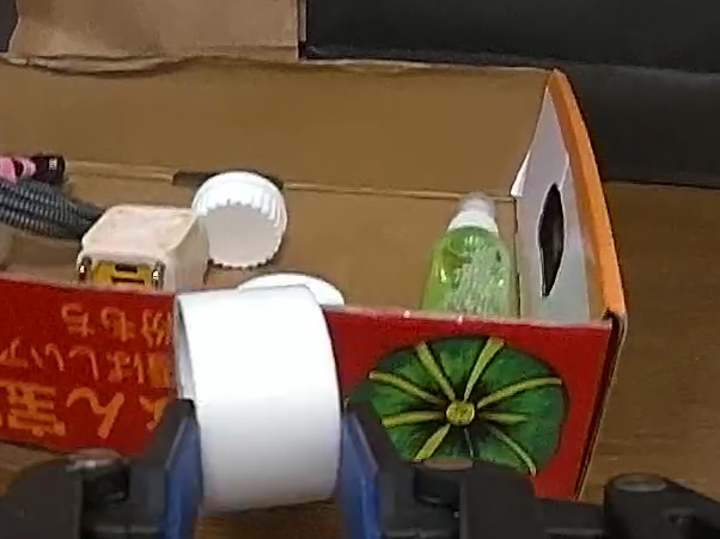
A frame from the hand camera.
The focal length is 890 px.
Operator: Tell me the width of the white tape roll located at [251, 354] in the real world.
Robot: approx. 2.3 centimeters
Operator: Please estimate the real-world length of the white tape roll located at [251, 354], taking its longest visible dimension.
Robot: approx. 3.6 centimeters
Operator: From this vantage point, how far off is the white tape roll located at [251, 354]?
Robot: approx. 14.2 centimeters
